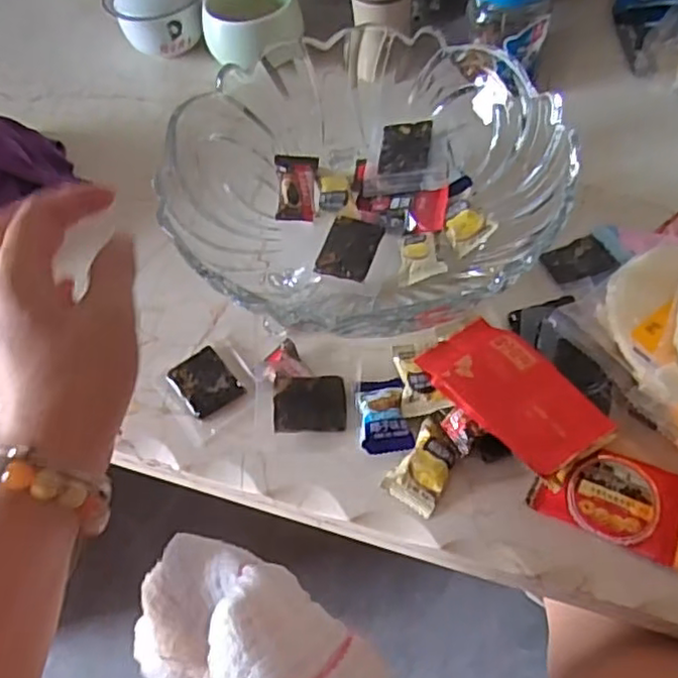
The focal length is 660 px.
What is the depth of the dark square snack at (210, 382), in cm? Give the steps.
Edge pixels: (185, 359), (223, 408)
Real span ≈ 3.8 cm
Span in pixels = √((223 - 185)² + (408 - 359)²) = 62 px
Distance = focal length · real span / span in pixels = 660 · 3.8 / 62 = 40.5 cm
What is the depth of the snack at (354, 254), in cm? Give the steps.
Edge pixels: (361, 220), (337, 278)
Real span ≈ 3.9 cm
Span in pixels = √((361 - 337)² + (278 - 220)²) = 63 px
Distance = focal length · real span / span in pixels = 660 · 3.9 / 63 = 40.9 cm
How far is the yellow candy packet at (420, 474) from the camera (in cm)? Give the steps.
Edge pixels: (439, 422), (391, 495)
Real span ≈ 4.8 cm
Span in pixels = √((439 - 391)² + (495 - 422)²) = 87 px
Distance = focal length · real span / span in pixels = 660 · 4.8 / 87 = 36.4 cm
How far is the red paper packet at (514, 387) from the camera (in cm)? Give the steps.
Edge pixels: (448, 337), (585, 454)
Real span ≈ 9.8 cm
Span in pixels = √((585 - 448)² + (454 - 337)²) = 180 px
Distance = focal length · real span / span in pixels = 660 · 9.8 / 180 = 35.9 cm
